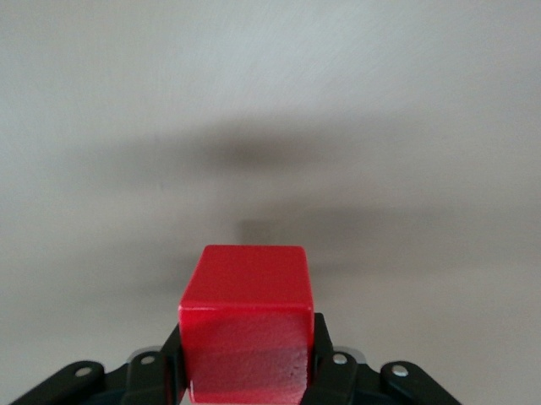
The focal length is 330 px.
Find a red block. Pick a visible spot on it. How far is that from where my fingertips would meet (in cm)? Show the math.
Where the fingertips would meet: pixel (252, 329), depth ≈ 16.4 cm
Red block: pixel (247, 307), depth ≈ 11.3 cm
Ahead = object depth - fingertip depth = 11.3 - 16.4 = -5.1 cm
Right of the fingertips ≈ 0.1 cm
Down from the fingertips ≈ -2.7 cm
Distance = √(ahead² + right² + down²) = √((-5.1)² + 0.1² + (-2.7)²) = 5.8 cm
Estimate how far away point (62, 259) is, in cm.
21.3
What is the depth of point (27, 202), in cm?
20.2
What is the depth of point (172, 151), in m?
0.193
